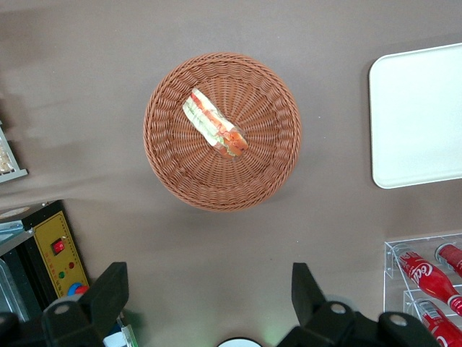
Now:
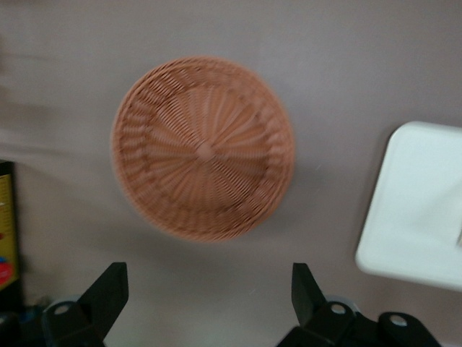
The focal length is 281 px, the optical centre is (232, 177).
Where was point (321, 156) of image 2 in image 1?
[319, 107]
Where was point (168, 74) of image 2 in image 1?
[176, 80]
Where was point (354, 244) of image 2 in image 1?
[368, 171]
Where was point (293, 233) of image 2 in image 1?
[316, 179]
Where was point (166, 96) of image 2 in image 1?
[177, 99]
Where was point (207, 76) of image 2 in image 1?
[208, 71]
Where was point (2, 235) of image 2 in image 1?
[72, 264]
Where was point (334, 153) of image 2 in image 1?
[328, 101]
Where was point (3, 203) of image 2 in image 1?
[65, 236]
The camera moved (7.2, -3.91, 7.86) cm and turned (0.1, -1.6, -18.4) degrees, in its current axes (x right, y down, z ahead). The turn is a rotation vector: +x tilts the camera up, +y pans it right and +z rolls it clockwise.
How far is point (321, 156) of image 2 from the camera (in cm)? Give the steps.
In image 1: (319, 107)
Lens distortion: small
Without the rotation = (319, 107) rotated by (-0.1, 1.6, 18.4) degrees = (345, 139)
Shift in x = 345 - 321 = 24 px
Pixels from centre = 345 - 232 = 113 px
Depth = (focal length * move right - pixels from centre * move ahead) / shift = (281 * 7.2 - 113 * 7.86) / 24 = (2023.2 - 888.18) / 24 = 1135.02 / 24 = 47.3 cm
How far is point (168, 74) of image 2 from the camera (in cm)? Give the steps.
In image 1: (176, 80)
Lens distortion: small
Without the rotation = (176, 80) rotated by (-0.1, 1.6, 18.4) degrees = (217, 69)
Shift in x = 217 - 168 = 49 px
Pixels from centre = 217 - 232 = -15 px
Depth = (focal length * move right - pixels from centre * move ahead) / shift = (281 * 7.2 - (-15) * 7.86) / 49 = (2023.2 - (-117.9)) / 49 = 2141.1 / 49 = 43.7 cm
